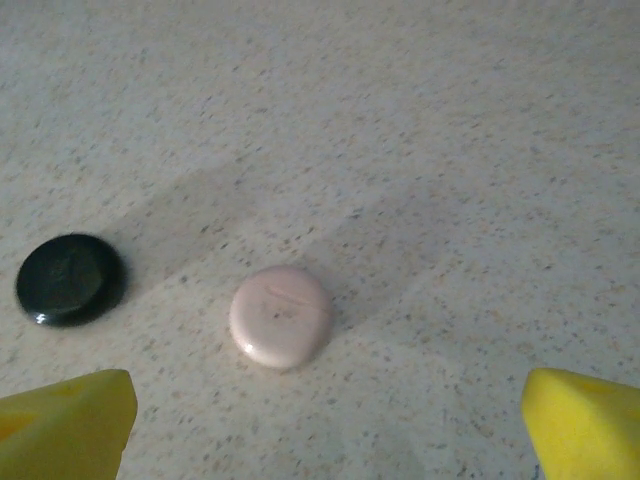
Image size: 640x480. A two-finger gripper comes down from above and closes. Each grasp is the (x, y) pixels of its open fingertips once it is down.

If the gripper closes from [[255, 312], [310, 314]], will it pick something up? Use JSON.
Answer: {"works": false, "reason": "too_narrow"}

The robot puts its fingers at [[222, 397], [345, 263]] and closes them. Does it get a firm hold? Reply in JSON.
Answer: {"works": true}

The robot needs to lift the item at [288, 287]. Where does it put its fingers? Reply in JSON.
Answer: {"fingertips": [[210, 334], [351, 304]]}

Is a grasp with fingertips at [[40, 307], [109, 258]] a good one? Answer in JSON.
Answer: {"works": false, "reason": "too_narrow"}

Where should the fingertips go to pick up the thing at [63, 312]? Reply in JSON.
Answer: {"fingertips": [[21, 343], [127, 233]]}

